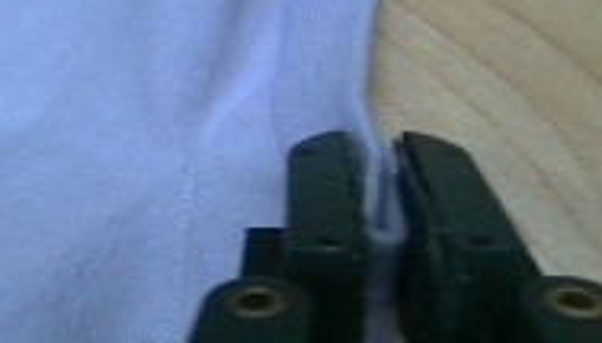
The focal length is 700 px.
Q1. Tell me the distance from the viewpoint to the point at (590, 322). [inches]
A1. roughly 2.5 inches

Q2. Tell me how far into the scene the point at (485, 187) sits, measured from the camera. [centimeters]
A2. roughly 8.5 centimeters

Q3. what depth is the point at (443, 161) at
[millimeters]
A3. roughly 91 millimeters

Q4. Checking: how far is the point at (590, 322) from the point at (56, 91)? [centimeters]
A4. roughly 8.9 centimeters

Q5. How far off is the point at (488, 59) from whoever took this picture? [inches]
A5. roughly 4.9 inches

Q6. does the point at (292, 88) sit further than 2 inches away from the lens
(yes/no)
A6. yes

